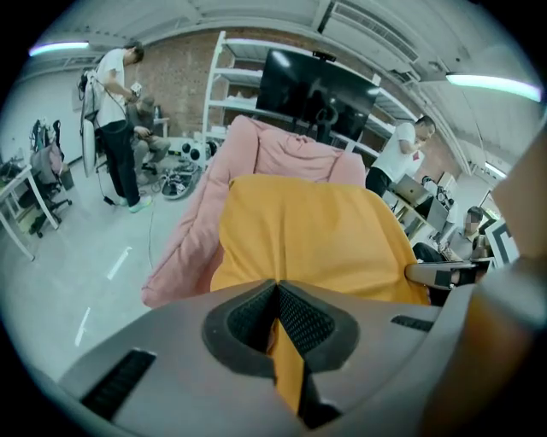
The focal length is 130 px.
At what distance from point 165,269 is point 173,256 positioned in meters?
0.033

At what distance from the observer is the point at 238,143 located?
44.9 centimetres

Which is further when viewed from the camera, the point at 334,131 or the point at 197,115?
the point at 197,115

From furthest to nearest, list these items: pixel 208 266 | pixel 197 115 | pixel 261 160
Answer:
pixel 197 115, pixel 261 160, pixel 208 266

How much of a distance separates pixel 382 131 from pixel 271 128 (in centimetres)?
212.1

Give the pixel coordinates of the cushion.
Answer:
(307, 239)

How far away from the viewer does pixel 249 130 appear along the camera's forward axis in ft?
1.579

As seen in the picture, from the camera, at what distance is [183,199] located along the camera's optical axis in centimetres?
122.1

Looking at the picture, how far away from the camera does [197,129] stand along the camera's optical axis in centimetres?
186.5

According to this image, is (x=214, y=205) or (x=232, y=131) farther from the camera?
(x=232, y=131)

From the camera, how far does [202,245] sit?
293 millimetres

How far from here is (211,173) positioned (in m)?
0.396

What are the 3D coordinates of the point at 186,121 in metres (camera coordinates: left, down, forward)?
(1.585, -1.737, 1.749)

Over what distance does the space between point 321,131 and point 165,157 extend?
107.92 inches

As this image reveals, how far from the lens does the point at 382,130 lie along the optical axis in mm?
1372

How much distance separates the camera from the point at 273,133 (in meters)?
0.511

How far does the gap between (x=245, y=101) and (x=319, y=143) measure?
149.8 centimetres

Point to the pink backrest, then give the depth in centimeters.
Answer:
(291, 159), 52.8 centimeters

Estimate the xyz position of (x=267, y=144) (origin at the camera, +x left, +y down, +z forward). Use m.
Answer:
(0.031, -0.313, 0.513)
